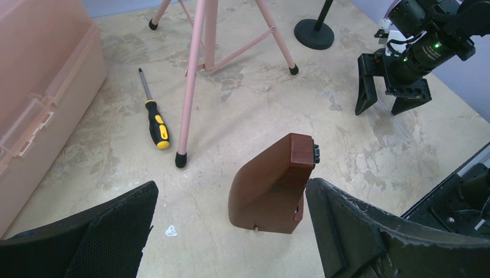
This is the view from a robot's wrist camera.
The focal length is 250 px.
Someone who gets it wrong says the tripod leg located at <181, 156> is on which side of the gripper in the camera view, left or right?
right

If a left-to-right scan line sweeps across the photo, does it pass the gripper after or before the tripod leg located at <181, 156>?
after

